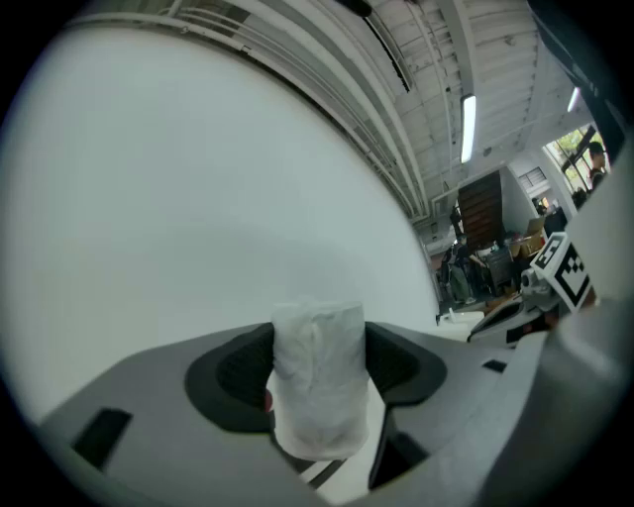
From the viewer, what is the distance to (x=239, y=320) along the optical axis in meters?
0.155

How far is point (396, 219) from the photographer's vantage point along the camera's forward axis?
4.619 ft

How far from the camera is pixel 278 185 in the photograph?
0.290 m

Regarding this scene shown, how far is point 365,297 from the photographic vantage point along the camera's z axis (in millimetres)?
386

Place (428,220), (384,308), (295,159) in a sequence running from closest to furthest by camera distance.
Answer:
(295,159) → (384,308) → (428,220)

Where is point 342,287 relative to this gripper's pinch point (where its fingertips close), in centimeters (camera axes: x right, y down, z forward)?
(4.7, 2.7, 21.5)

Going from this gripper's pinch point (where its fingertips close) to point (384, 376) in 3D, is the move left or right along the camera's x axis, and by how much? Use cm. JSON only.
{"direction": "right", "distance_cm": 2.7}

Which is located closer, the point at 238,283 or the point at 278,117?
the point at 238,283

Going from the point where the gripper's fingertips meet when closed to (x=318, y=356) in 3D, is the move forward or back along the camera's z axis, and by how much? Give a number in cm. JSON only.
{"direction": "back", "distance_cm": 4.1}

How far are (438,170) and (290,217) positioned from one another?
116.33 inches

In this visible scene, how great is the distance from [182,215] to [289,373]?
0.657 feet

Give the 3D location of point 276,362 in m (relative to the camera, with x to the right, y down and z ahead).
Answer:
(-0.024, 0.065, 0.073)

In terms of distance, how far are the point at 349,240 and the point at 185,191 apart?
1.281 ft

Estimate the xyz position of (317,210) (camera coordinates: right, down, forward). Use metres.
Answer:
(0.000, -0.103, 0.362)

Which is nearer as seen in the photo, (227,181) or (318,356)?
(318,356)

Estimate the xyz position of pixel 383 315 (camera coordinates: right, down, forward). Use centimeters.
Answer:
(21.6, 20.8, 44.1)

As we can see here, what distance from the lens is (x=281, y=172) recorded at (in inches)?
12.34

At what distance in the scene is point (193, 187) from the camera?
16.0 centimetres

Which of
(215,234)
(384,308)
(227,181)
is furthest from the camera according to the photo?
(384,308)

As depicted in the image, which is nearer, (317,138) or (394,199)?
(317,138)

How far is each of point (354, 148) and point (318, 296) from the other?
148.1cm

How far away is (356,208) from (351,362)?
1.930 feet

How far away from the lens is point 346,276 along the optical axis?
35.1 centimetres

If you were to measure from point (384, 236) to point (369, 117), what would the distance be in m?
1.074

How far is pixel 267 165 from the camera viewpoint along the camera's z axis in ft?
0.943

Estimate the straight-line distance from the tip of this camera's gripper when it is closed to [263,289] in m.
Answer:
0.117

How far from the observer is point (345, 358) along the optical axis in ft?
0.239
